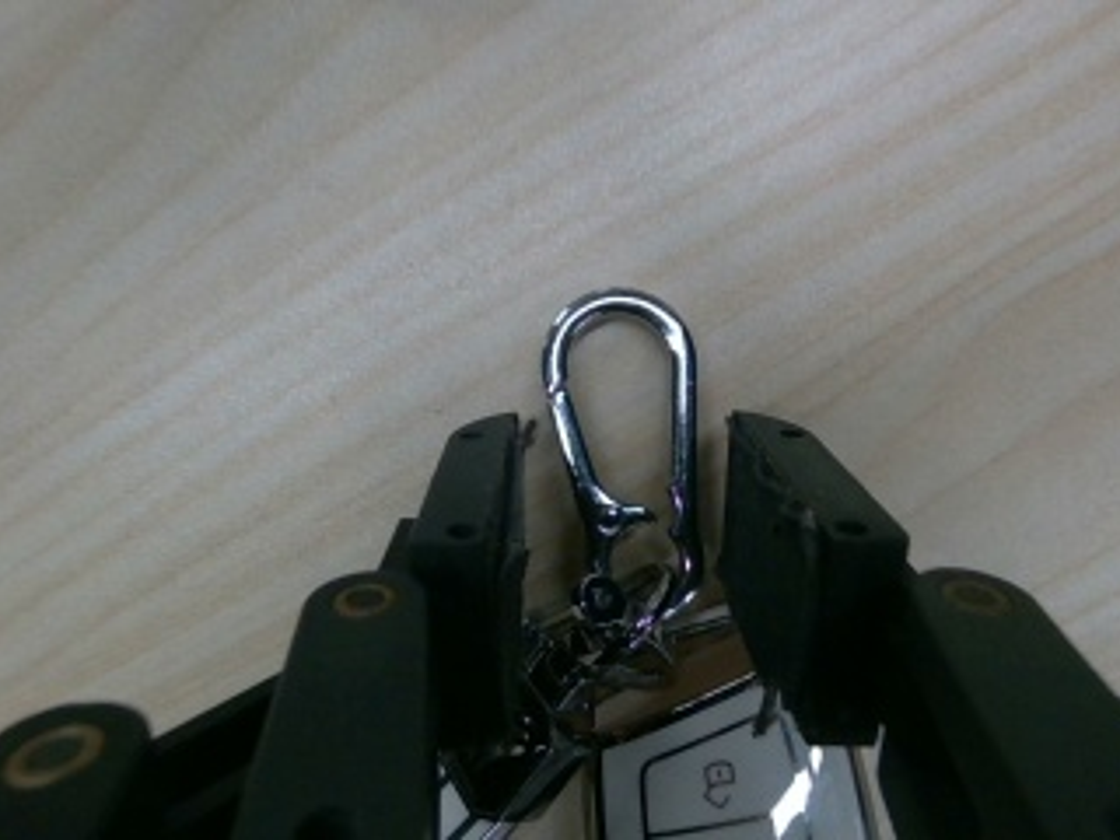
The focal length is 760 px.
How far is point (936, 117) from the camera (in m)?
0.110
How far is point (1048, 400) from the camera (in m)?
0.112
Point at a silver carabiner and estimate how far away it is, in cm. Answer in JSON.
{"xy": [600, 600], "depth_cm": 9.2}
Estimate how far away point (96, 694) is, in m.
0.117
